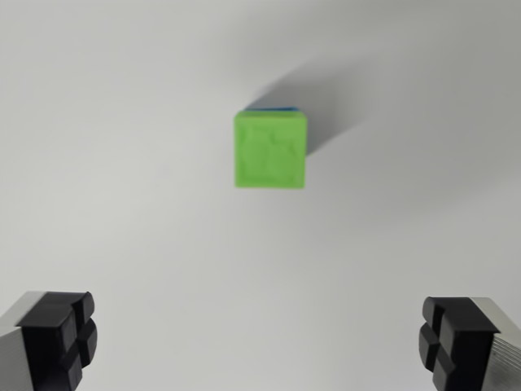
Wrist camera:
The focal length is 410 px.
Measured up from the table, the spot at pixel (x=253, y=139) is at 0.105 m.
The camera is 0.411 m above the table.
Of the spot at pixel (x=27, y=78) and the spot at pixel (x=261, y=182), the spot at pixel (x=27, y=78) is lower.
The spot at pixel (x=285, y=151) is 0.105 m above the table.
